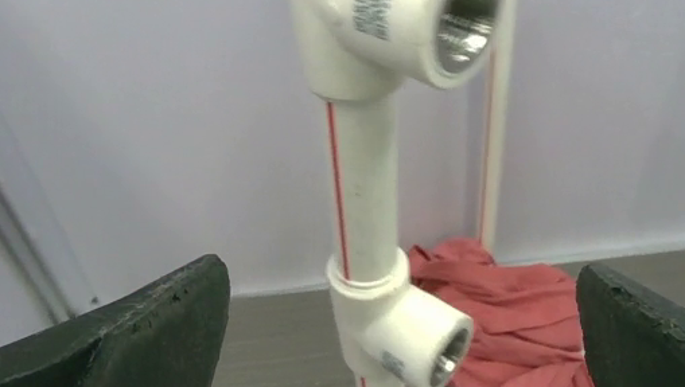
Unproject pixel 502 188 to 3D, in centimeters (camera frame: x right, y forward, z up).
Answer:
(22.3, 78.9, 0.7)

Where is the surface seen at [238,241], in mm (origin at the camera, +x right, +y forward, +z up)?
(-140, 824, -66)

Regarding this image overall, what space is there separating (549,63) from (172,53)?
429 mm

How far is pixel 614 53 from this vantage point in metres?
0.670

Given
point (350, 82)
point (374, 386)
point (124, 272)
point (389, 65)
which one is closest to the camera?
point (389, 65)

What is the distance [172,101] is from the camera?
0.687 m

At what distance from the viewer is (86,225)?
2.597 feet

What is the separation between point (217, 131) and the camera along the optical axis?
71.4cm

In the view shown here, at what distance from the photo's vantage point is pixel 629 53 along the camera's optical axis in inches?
26.39

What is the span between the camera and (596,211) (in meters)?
0.824

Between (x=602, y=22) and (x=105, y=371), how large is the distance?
0.686 meters

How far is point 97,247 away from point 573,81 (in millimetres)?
659

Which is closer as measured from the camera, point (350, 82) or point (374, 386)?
point (350, 82)

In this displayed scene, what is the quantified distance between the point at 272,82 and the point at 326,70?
52.3cm

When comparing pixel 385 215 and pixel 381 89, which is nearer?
pixel 381 89

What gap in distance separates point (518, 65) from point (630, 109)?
17.6cm

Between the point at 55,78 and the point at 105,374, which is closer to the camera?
the point at 105,374

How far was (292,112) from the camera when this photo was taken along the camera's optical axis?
2.308ft

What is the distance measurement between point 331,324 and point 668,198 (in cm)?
53.0

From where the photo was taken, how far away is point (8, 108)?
0.680 m

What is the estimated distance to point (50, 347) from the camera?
9.2 cm

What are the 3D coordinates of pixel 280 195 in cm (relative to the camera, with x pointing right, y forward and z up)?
(-7.8, 77.8, -0.3)

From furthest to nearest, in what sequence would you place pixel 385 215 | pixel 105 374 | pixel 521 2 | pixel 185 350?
1. pixel 521 2
2. pixel 385 215
3. pixel 185 350
4. pixel 105 374
